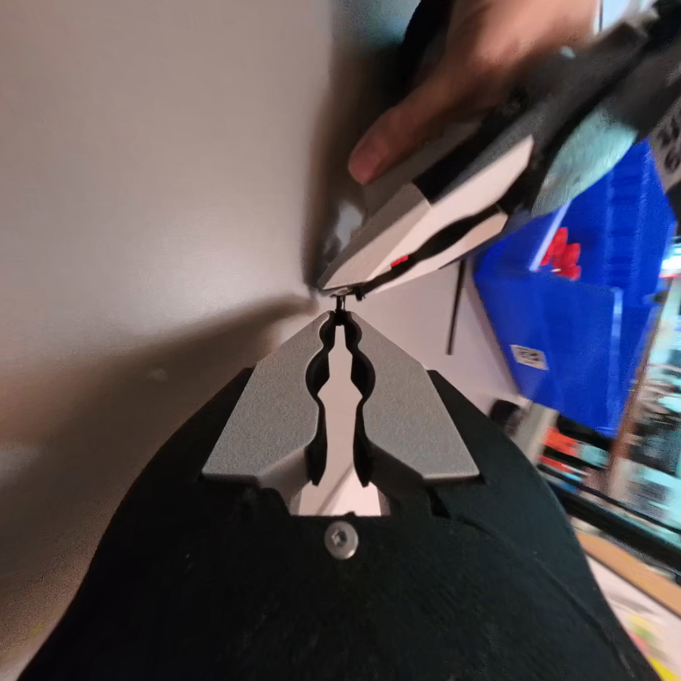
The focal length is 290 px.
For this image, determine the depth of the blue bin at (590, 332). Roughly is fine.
23 centimetres
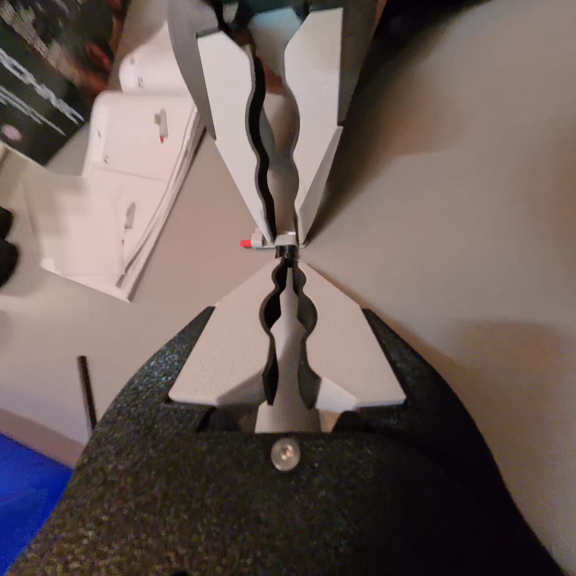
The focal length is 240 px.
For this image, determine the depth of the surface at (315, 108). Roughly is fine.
11 centimetres
